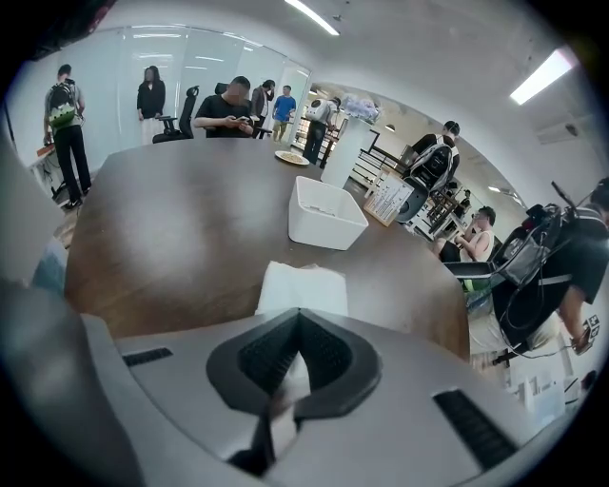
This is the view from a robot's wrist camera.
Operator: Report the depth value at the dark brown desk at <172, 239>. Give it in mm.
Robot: Depth: 175 mm.
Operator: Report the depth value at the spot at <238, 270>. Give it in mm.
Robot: Depth: 184 mm.
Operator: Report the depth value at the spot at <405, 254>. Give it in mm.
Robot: Depth: 362 mm.
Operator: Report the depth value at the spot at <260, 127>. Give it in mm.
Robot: Depth: 1322 mm.
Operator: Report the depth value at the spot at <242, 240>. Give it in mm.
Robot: Depth: 220 mm.
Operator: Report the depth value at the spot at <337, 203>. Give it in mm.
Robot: Depth: 339 mm.
